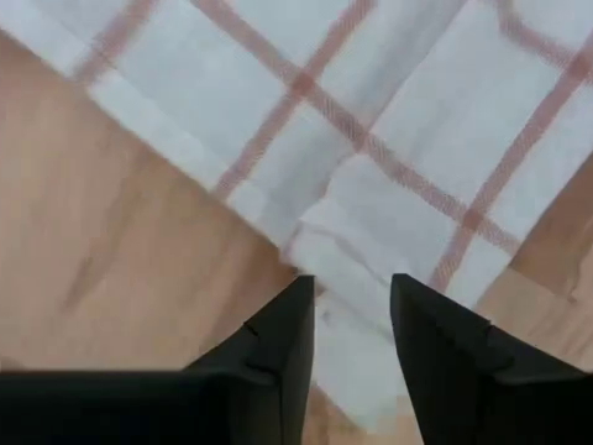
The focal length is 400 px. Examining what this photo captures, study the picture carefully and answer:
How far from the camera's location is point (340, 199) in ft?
0.523

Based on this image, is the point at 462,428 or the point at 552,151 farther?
the point at 552,151

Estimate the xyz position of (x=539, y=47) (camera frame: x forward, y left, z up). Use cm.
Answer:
(15.2, -9.6, 6.9)

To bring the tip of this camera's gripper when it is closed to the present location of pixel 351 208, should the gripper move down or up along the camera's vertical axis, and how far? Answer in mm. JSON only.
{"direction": "up", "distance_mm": 26}

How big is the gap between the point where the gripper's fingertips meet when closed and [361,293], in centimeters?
5.7

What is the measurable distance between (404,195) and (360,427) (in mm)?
110

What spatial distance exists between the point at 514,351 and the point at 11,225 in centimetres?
17.5

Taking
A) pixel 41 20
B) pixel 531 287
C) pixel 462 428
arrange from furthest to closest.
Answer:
pixel 531 287 → pixel 41 20 → pixel 462 428

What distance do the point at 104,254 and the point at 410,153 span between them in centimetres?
12.9

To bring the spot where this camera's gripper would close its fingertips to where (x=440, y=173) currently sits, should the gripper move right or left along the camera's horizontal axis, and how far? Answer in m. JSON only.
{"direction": "right", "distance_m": 0.041}

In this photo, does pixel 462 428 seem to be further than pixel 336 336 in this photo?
No

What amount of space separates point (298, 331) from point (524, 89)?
14.4 cm

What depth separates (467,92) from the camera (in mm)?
155

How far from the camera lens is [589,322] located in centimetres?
18.2

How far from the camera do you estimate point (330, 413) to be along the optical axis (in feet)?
0.601

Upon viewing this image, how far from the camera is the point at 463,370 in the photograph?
6.4cm

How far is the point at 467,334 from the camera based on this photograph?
0.069 meters

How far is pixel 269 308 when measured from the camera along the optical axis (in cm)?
8.2

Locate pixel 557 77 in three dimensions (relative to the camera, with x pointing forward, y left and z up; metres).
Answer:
(0.155, -0.106, 0.059)

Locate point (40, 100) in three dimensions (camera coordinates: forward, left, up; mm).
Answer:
(150, 93, 44)

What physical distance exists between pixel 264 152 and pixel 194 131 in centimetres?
2.7

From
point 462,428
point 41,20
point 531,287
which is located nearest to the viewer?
point 462,428

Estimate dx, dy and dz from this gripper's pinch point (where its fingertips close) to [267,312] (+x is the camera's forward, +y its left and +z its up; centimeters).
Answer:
(-2.8, 2.3, 0.2)

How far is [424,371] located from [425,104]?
0.362 feet

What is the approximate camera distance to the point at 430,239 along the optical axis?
0.161 m

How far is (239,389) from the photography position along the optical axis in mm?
36

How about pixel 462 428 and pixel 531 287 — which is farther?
pixel 531 287
